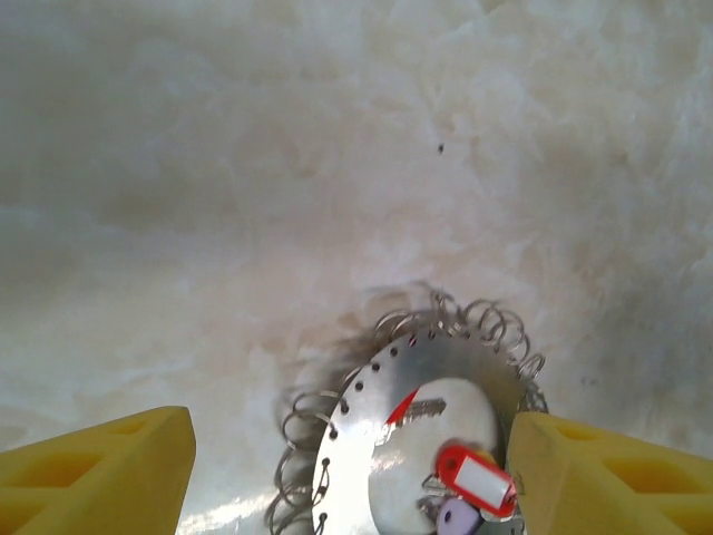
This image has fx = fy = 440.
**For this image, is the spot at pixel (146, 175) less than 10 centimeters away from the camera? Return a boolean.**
False

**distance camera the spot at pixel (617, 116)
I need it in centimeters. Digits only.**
29.7

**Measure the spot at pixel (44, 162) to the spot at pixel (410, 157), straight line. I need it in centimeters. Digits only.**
15.4

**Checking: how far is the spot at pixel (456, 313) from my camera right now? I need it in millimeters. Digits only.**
231

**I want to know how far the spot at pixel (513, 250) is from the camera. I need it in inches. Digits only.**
9.9

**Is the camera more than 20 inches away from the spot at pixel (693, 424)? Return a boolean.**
False

